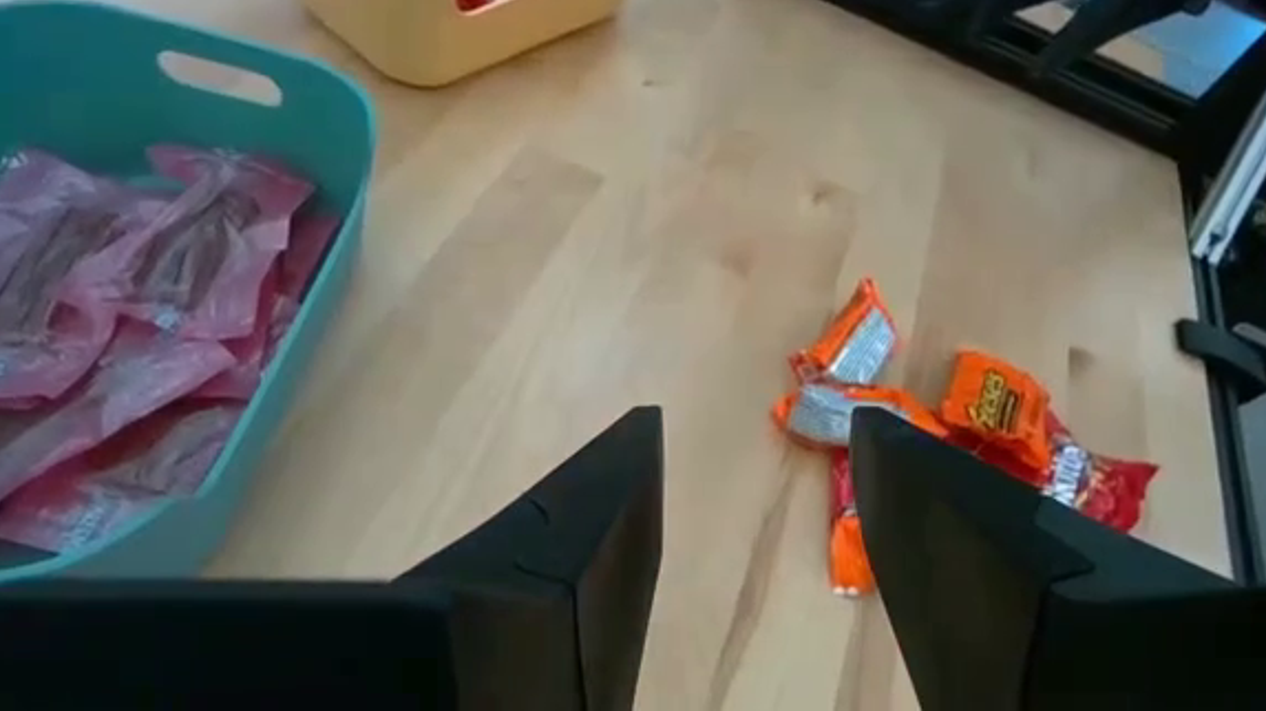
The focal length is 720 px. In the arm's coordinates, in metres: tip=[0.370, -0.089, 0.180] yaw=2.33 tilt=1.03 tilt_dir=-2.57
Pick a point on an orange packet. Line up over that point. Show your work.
Orange packet: pixel (849, 354)
Going straight down, the gripper lands at: (570, 683)
Error right in the picture: about 0.117 m
Error up in the picture: about 0.147 m
Picture right, in the arm's axes = (cos(yaw), sin(yaw)) = (cos(2.33), sin(2.33)) = (-0.688, 0.725)
Picture up, in the arm's axes = (-sin(yaw), cos(yaw)) = (-0.725, -0.688)
Move = error right * picture right + error up * picture up = 0.117 * (-0.688, 0.725) + 0.147 * (-0.725, -0.688) = (-0.187, -0.016) m
Goal = tip + move = (0.370, -0.089) + (-0.187, -0.016) = (0.183, -0.105) m
Length of the move = sqrt((-0.187)^2 + (-0.016)^2) = 0.188 m
Lined up before moving (within 0.02 m)? 0.188 >= 0.02, so no
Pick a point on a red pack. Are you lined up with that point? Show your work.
Red pack: pixel (146, 467)
Going straight down, the gripper lands at: (570, 683)
Error right in the picture: about -0.154 m
Error up in the picture: about 0.058 m
Picture right, in the arm's axes = (cos(yaw), sin(yaw)) = (cos(2.33), sin(2.33)) = (-0.688, 0.725)
Picture up, in the arm's axes = (-sin(yaw), cos(yaw)) = (-0.725, -0.688)
Move = error right * picture right + error up * picture up = -0.154 * (-0.688, 0.725) + 0.058 * (-0.725, -0.688) = (0.064, -0.152) m
Goal = tip + move = (0.370, -0.089) + (0.064, -0.152) = (0.434, -0.241) m
Length of the move = sqrt(0.064^2 + (-0.152)^2) = 0.165 m
Lined up (within 0.02 m)? 0.165 >= 0.02, so no
